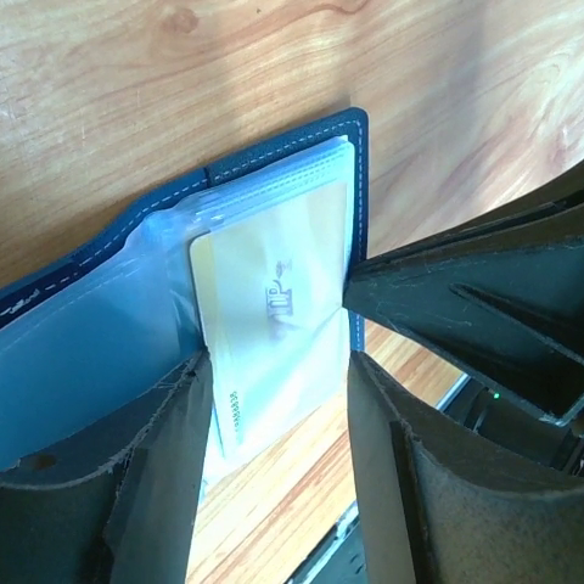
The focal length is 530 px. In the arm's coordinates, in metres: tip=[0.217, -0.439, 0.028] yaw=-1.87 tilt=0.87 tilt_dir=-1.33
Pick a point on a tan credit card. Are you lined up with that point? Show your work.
Tan credit card: pixel (267, 262)
Going straight down, the gripper lands at: (246, 340)
Offset right in the image: about 0.007 m
Offset up in the image: about 0.024 m
Image right, in the arm's axes = (cos(yaw), sin(yaw)) = (cos(-1.87), sin(-1.87)) = (-0.295, -0.956)
Image up, in the arm's axes = (-sin(yaw), cos(yaw)) = (0.956, -0.295)
Move = offset right * image right + offset up * image up = 0.007 * (-0.295, -0.956) + 0.024 * (0.956, -0.295) = (0.021, -0.014) m
Target = tip + move = (0.217, -0.439) + (0.021, -0.014) = (0.238, -0.453) m
Length of the move = sqrt(0.021^2 + (-0.014)^2) = 0.025 m
Lined up (within 0.02 m)? 0.025 >= 0.02, so no
